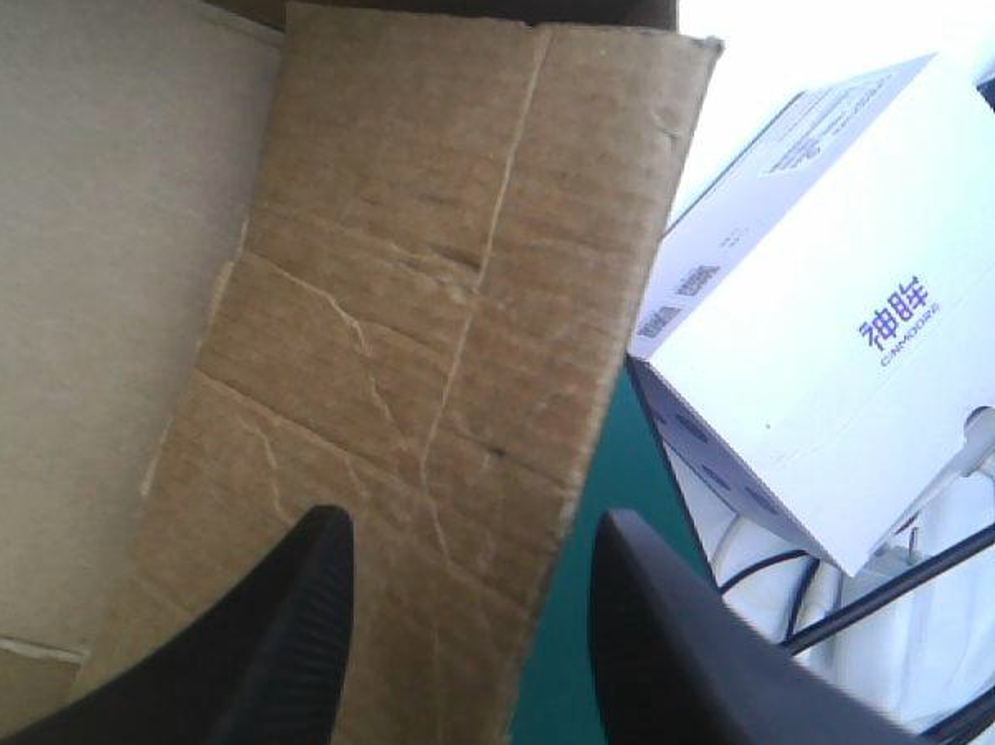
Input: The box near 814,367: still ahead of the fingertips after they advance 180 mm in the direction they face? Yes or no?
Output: No
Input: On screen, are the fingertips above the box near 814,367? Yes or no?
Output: No
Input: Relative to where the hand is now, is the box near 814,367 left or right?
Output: Right
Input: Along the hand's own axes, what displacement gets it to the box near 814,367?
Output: 109 mm to the right, 23 mm down, 140 mm forward
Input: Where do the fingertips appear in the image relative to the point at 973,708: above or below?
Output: Above
